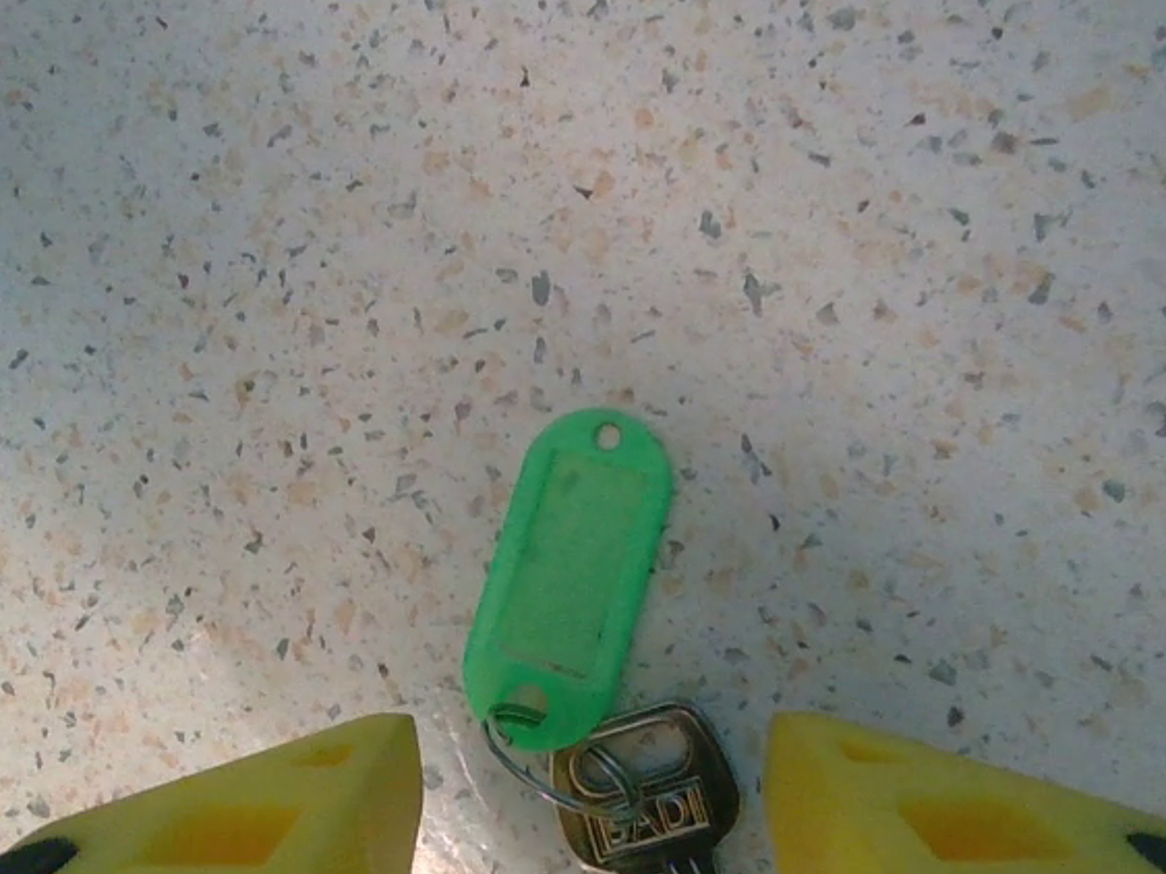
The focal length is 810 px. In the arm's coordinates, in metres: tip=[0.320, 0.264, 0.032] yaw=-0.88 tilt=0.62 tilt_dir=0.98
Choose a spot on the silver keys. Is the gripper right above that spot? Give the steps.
Silver keys: at (647, 817)
Spot straight below the gripper: (619, 721)
Error right in the picture ~ 0.003 m
Error up in the picture ~ -0.013 m
Picture right, in the arm's axes = (cos(yaw), sin(yaw)) = (cos(-0.88), sin(-0.88)) = (0.637, -0.771)
Picture up, in the arm's axes = (-sin(yaw), cos(yaw)) = (0.771, 0.637)
Move = error right * picture right + error up * picture up = 0.003 * (0.637, -0.771) + (-0.013) * (0.771, 0.637) = (-0.008, -0.011) m
Goal = tip + move = (0.320, 0.264) + (-0.008, -0.011) = (0.312, 0.253) m
Length of the move = sqrt((-0.008)**2 + (-0.011)**2) = 0.014 m
Lined up (within 0.02 m)? 0.014 < 0.02, so yes
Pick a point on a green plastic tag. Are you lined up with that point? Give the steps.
Green plastic tag: at (570, 572)
Spot straight below the gripper: (619, 721)
Error right in the picture ~ -0.008 m
Error up in the picture ~ 0.021 m
Picture right, in the arm's axes = (cos(yaw), sin(yaw)) = (cos(-0.88), sin(-0.88)) = (0.637, -0.771)
Picture up, in the arm's axes = (-sin(yaw), cos(yaw)) = (0.771, 0.637)
Move = error right * picture right + error up * picture up = -0.008 * (0.637, -0.771) + 0.021 * (0.771, 0.637) = (0.011, 0.020) m
Goal = tip + move = (0.320, 0.264) + (0.011, 0.020) = (0.331, 0.284) m
Length of the move = sqrt(0.011**2 + 0.020**2) = 0.023 m
Lined up (within 0.02 m)? 0.023 >= 0.02, so no
